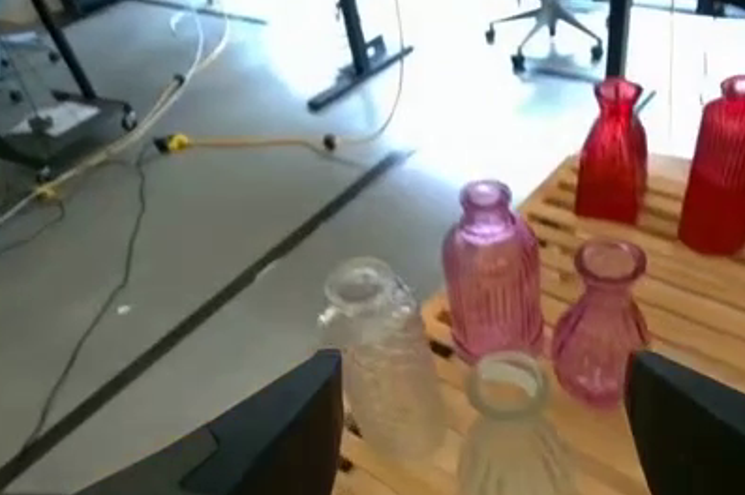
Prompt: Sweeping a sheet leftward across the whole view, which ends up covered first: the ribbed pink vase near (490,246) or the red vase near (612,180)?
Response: the red vase

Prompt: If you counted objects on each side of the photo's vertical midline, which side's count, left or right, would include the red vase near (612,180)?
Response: right

